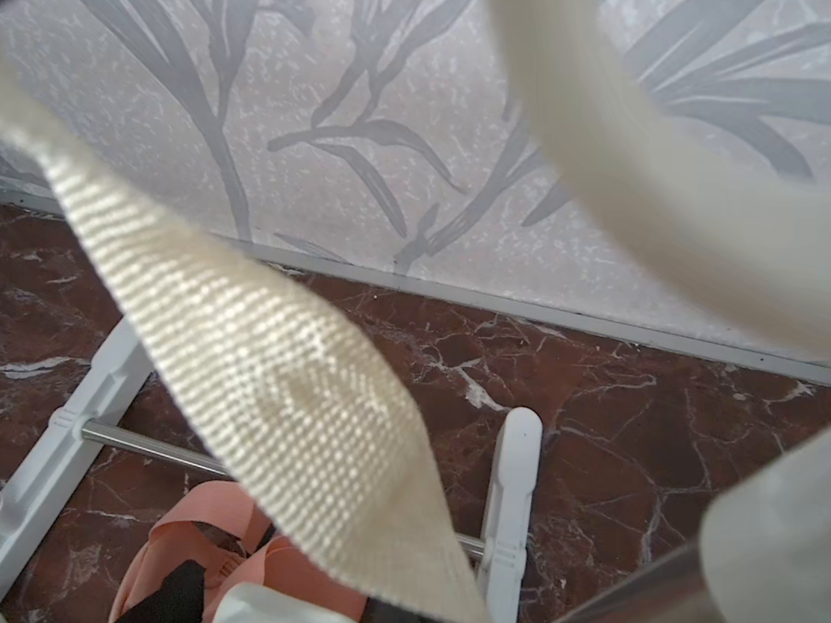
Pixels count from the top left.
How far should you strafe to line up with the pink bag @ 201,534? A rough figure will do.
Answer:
left: 16 cm
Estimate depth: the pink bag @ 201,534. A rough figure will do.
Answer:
38 cm
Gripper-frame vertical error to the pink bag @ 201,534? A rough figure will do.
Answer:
down: 23 cm
